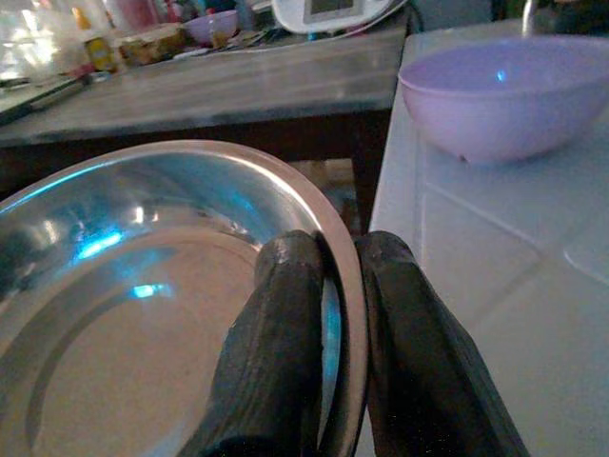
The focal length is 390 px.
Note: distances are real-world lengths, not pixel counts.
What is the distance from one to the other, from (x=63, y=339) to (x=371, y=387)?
0.13m

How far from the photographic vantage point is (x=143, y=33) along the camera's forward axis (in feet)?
2.93

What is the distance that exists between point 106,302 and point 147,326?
1.06 inches

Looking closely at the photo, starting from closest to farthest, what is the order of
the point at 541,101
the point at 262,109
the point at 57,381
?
the point at 57,381, the point at 541,101, the point at 262,109

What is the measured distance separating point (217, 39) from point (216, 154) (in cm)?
87.0

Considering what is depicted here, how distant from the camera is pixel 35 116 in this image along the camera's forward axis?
742 mm

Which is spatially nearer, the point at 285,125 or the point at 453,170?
the point at 453,170

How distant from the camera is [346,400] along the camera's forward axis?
0.07m

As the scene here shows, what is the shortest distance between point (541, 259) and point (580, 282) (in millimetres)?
19

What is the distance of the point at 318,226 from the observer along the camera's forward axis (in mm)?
99

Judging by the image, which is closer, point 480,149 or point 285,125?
point 480,149

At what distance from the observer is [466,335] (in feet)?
0.21

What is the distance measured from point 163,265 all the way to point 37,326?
0.174 ft

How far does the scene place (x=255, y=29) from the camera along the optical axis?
962 mm

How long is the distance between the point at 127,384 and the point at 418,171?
0.22 m

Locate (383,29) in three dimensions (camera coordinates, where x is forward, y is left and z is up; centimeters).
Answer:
(70.1, -14.6, 35.5)

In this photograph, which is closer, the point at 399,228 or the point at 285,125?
the point at 399,228

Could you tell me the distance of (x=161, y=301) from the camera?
0.471 ft

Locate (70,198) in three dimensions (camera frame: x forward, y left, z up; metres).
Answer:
(0.161, 0.098, 0.011)

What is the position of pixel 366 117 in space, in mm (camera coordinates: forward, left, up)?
(452, -74, 125)

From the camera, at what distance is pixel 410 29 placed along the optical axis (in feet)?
2.37

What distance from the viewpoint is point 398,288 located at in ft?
0.23

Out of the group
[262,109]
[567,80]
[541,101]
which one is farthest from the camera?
[262,109]
